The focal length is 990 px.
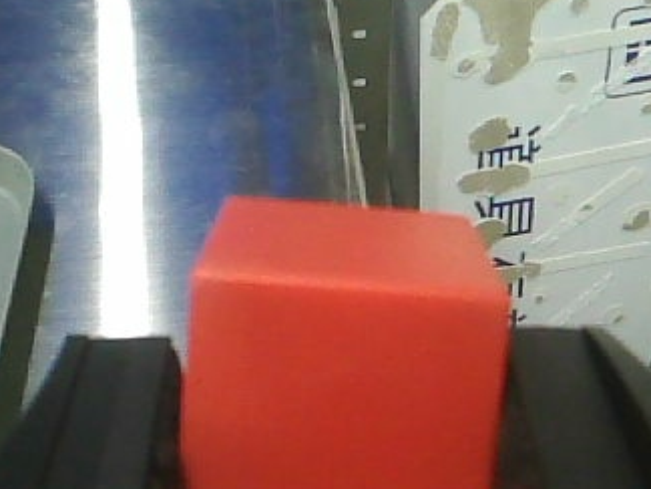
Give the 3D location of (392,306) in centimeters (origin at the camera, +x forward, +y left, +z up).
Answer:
(9.7, -0.7, -0.6)

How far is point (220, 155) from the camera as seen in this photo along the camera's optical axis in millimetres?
416

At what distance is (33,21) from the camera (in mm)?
491

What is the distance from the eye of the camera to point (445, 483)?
103 mm

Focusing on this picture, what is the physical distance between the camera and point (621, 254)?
1.08m

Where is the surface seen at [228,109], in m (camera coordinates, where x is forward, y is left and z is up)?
(0.436, 0.043, 0.059)

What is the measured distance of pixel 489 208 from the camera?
3.290 ft

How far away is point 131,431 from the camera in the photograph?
9.3 centimetres

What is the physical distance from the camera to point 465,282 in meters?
0.10

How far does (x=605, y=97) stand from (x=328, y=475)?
88.6cm

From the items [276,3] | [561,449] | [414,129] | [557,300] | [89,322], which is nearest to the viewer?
[561,449]

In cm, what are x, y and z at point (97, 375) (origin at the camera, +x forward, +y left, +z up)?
(10.2, 2.3, -1.3)

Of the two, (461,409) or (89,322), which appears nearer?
(461,409)

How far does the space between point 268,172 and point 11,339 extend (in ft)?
0.39

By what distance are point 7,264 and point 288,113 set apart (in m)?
0.13

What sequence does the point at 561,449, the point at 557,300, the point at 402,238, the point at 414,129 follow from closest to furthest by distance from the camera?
the point at 561,449 → the point at 402,238 → the point at 414,129 → the point at 557,300

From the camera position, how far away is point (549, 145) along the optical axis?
0.96 m

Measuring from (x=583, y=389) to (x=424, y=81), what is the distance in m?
0.80

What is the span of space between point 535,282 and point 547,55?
0.29m

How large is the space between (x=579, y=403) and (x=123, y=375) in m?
0.04

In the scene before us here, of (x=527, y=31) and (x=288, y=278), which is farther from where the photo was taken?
(x=527, y=31)

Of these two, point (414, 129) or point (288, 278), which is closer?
point (288, 278)

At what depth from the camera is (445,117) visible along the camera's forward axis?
91.5 centimetres
